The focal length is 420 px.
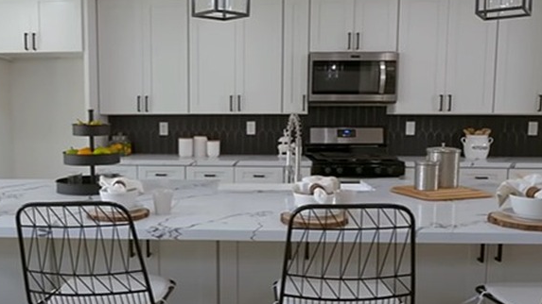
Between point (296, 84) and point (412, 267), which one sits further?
point (296, 84)

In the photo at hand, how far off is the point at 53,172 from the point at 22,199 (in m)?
2.45

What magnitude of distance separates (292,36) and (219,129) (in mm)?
1154

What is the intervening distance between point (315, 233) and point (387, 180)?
1241 mm

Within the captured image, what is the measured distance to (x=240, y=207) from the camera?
190cm

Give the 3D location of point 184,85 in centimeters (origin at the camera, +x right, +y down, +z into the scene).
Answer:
(-79, -61, 383)

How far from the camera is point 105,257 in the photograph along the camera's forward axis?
184 cm

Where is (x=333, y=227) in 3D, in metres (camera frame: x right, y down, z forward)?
(0.22, 0.27, 1.54)

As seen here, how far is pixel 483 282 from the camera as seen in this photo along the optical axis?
6.25ft

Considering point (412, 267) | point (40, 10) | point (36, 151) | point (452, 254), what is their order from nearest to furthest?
point (412, 267) < point (452, 254) < point (40, 10) < point (36, 151)

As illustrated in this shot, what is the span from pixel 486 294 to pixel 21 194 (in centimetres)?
218

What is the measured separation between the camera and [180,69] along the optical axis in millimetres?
3809

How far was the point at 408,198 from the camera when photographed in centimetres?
206

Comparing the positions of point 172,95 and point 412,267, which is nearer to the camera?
point 412,267

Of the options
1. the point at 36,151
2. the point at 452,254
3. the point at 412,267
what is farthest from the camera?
the point at 36,151

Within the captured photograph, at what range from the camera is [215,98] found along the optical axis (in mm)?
3841

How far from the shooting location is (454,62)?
371 cm

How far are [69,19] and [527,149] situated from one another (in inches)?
171

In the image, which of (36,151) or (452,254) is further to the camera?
(36,151)

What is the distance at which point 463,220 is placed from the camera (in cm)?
170

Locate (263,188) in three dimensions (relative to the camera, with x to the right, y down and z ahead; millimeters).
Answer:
(-43, 199, 2337)

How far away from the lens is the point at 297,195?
68.0 inches

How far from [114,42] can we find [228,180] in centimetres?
164
